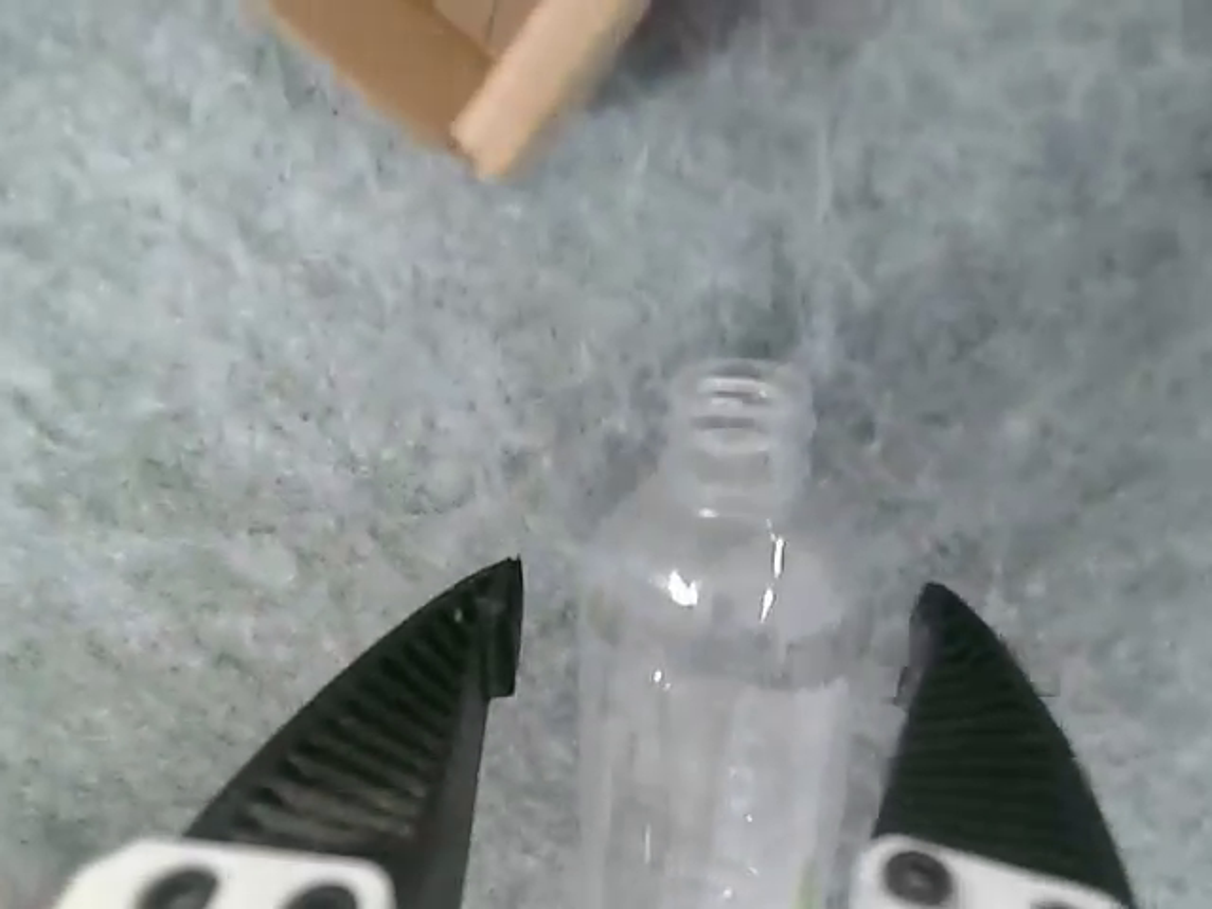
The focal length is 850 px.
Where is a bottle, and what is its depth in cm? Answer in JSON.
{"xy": [716, 642], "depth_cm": 14.9}
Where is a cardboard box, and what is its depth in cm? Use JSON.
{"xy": [461, 46], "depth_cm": 11.1}
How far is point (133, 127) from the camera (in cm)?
11.9
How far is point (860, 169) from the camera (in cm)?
11.5
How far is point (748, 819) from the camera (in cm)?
16.7
